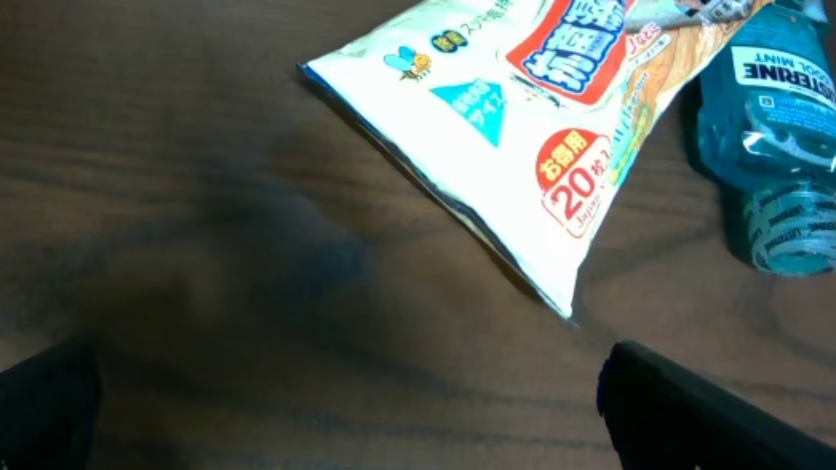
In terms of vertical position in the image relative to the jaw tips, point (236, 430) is further down.
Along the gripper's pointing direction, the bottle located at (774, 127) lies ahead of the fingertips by 6in.
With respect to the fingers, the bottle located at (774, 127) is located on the right.
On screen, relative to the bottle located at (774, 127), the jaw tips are lower.
